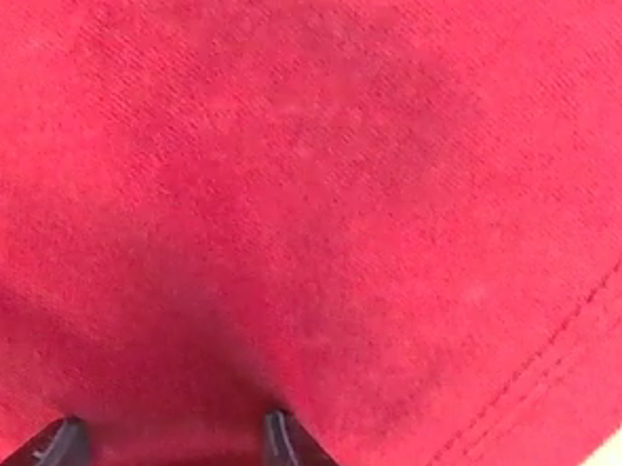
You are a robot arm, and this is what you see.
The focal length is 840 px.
In this picture, how far from the camera is the red cloth near (159, 91), in millimeters?
121
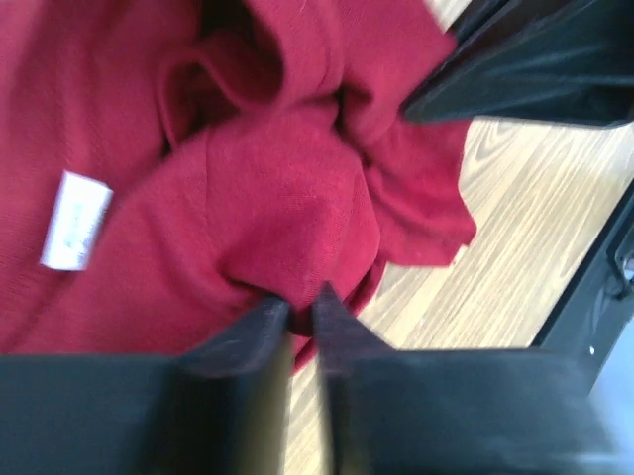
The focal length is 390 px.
In this picture, how far from the camera is the white label near (74, 220), in millimeters?
118
